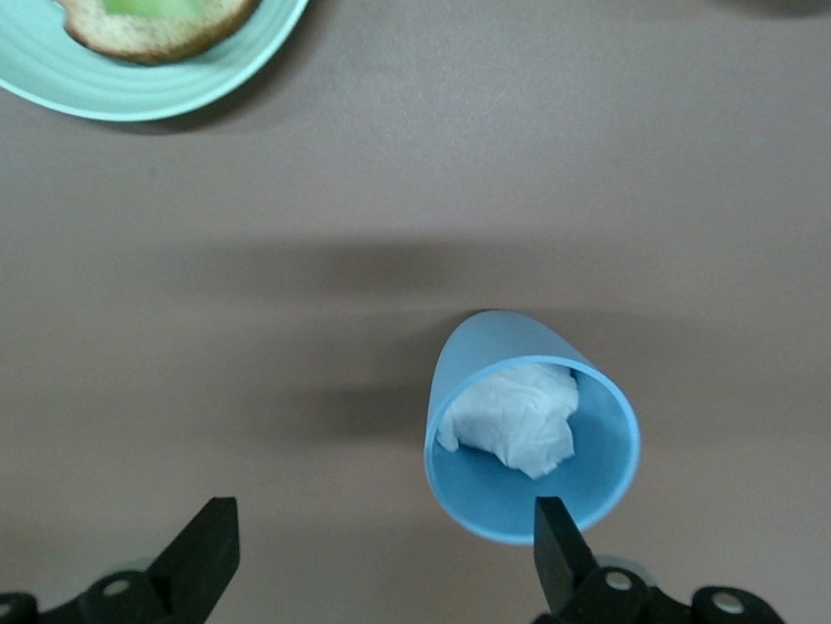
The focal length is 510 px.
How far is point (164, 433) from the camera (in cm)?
29.4
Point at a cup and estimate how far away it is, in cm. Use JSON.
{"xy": [488, 497], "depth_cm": 21.5}
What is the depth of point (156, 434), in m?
0.295
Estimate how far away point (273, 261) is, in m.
0.266
